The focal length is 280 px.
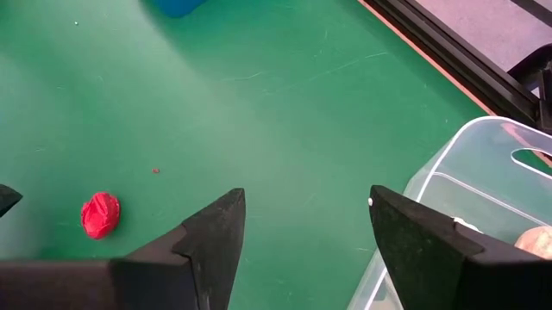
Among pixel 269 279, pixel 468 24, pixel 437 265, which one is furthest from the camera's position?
pixel 468 24

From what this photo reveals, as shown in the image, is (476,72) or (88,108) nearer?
(476,72)

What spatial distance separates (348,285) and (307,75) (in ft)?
0.594

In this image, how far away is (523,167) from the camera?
17.3 cm

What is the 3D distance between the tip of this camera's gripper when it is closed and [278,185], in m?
0.122

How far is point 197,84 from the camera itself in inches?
10.62

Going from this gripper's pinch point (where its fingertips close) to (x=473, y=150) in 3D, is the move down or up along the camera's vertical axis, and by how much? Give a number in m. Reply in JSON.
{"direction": "up", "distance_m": 0.021}

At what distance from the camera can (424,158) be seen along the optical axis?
8.97 inches

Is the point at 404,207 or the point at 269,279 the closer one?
the point at 404,207

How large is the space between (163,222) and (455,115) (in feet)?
0.859

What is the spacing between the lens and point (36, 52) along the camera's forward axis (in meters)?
0.302

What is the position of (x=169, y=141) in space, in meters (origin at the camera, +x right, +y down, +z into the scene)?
(-0.095, -0.011, 0.252)

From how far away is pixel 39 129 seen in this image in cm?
26.9

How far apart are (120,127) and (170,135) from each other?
5.1 centimetres

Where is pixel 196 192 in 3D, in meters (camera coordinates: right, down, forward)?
(-0.066, 0.033, 0.234)

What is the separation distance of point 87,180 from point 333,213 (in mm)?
215

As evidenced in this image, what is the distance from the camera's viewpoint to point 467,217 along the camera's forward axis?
21.0 cm

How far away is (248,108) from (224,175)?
0.065 metres

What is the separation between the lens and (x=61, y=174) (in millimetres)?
251

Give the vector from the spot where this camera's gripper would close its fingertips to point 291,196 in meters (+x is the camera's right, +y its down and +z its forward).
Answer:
(0.003, 0.016, 0.117)

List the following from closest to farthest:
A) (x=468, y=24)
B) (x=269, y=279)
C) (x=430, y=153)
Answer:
(x=269, y=279)
(x=430, y=153)
(x=468, y=24)

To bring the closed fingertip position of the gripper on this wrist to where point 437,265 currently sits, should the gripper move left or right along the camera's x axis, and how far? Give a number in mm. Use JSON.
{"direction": "right", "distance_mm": 28}

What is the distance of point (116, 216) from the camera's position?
0.740 ft

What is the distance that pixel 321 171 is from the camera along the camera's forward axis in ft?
0.758

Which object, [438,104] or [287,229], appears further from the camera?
[438,104]

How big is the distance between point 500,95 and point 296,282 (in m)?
0.223

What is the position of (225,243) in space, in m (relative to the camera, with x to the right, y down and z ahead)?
(-0.014, 0.025, 0.079)
